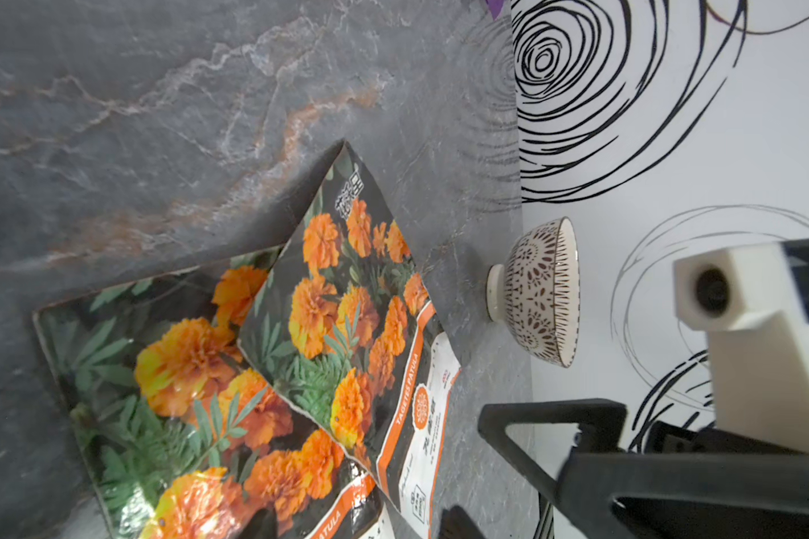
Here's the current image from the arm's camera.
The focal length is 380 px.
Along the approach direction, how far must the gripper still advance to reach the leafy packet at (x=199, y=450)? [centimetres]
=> 2.5 centimetres
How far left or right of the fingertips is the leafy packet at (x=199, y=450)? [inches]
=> Left: 2.0 inches
